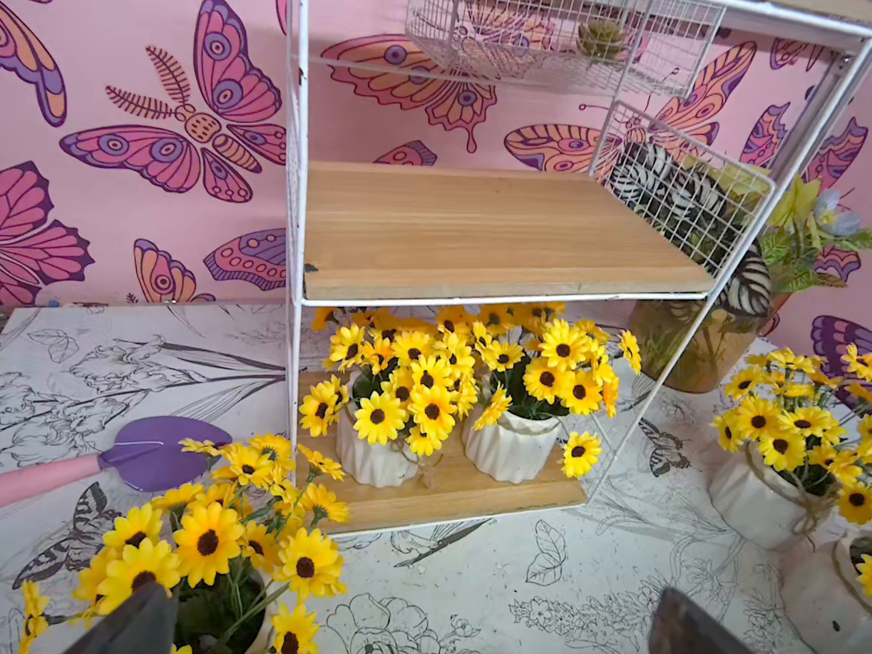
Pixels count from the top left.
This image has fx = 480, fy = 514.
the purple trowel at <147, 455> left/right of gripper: Left
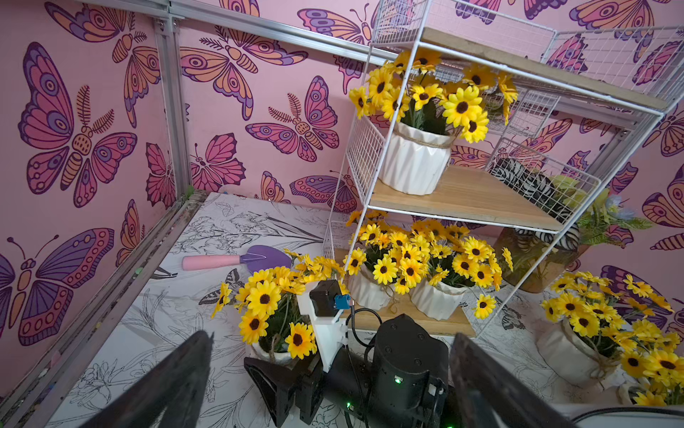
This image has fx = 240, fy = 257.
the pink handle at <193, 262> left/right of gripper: Left
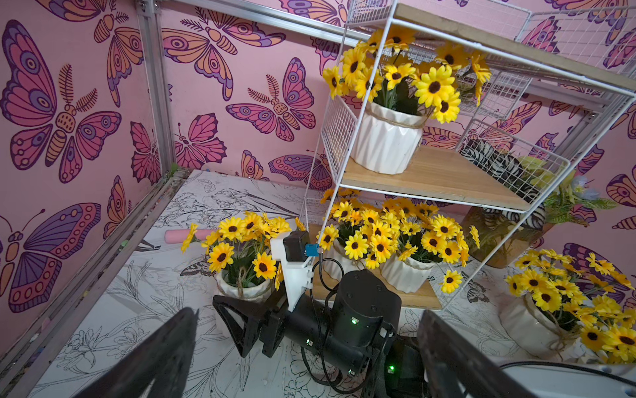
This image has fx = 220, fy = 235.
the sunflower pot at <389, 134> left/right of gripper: Right
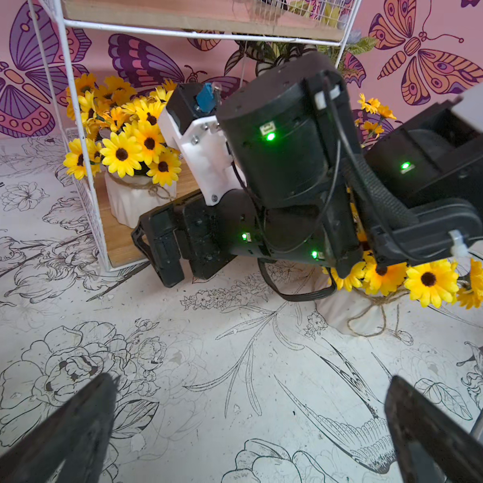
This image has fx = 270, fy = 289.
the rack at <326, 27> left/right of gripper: Right
